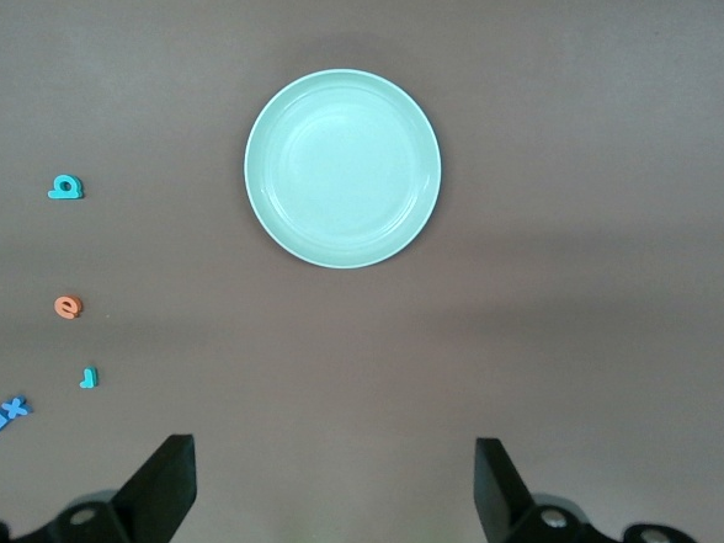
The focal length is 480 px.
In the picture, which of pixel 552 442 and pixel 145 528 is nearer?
pixel 145 528

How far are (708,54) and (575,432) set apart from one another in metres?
0.447

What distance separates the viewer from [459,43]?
0.474 metres

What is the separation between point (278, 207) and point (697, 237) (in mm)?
466

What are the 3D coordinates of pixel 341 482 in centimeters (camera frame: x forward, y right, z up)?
(61.3, -2.6, -27.3)

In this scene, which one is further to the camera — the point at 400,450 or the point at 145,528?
the point at 400,450

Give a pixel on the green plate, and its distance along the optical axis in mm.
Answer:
[342, 169], 502 mm

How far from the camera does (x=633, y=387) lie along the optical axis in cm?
57.2

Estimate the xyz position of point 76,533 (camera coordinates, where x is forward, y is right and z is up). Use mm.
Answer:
(100, -60, -55)

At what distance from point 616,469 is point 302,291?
0.466m

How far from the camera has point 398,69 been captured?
1.575ft

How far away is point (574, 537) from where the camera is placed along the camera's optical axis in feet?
0.318

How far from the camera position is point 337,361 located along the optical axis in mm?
566

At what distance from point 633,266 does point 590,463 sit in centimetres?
26.4

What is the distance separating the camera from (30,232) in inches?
20.71

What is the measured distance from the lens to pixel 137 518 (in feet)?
0.375

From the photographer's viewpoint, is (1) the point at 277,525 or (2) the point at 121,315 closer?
(2) the point at 121,315

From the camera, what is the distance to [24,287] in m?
0.543
